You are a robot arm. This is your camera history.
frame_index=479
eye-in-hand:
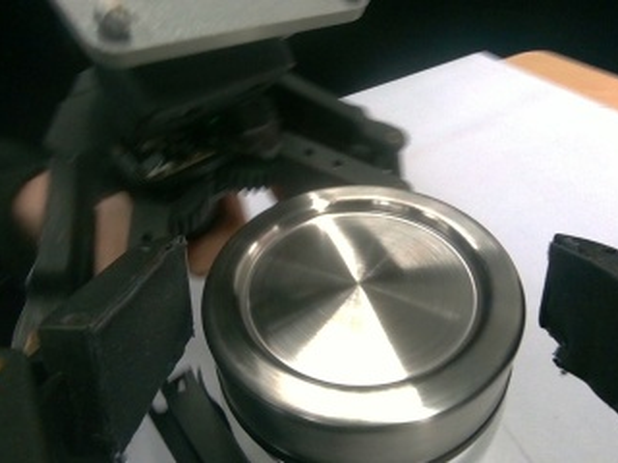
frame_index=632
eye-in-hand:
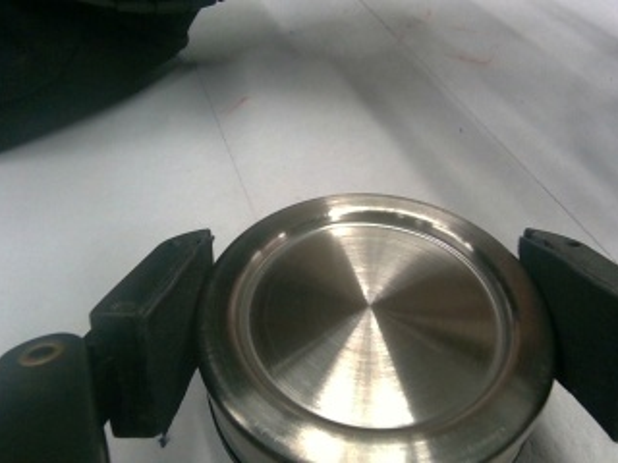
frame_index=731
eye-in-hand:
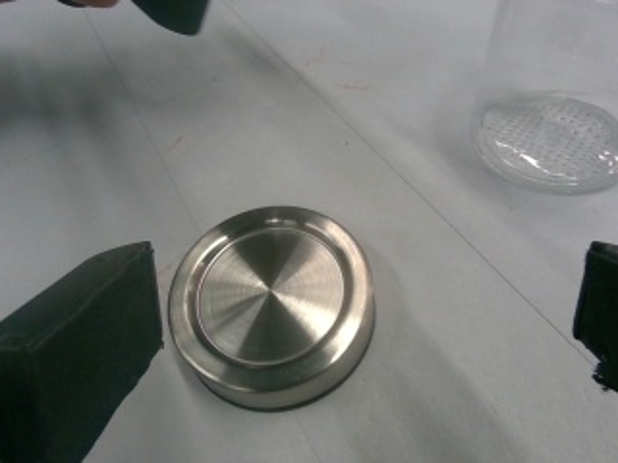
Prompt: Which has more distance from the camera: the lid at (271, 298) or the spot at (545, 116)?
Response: The spot at (545, 116).

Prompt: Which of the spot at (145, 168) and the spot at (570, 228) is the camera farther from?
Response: The spot at (145, 168).

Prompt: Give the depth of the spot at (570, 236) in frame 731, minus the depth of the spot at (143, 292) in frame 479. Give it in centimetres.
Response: 9.3 cm.

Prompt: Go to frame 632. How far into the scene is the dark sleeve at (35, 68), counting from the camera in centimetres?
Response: 17.0 cm.

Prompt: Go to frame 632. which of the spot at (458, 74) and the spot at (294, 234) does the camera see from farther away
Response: The spot at (458, 74).

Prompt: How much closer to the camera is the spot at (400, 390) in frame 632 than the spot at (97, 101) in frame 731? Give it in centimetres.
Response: 18.8 cm.

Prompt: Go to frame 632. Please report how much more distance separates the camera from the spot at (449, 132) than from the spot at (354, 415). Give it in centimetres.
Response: 9.2 cm.

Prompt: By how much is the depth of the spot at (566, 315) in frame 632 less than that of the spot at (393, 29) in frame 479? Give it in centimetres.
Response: 59.2 cm.

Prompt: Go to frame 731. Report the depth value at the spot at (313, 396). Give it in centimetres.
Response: 13.6 cm.

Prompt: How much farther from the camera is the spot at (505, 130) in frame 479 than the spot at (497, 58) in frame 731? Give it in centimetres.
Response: 17.6 cm.

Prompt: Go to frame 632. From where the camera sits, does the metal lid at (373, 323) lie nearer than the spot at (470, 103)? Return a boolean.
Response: True

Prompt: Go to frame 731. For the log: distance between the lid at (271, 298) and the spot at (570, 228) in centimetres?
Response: 12.4 cm.

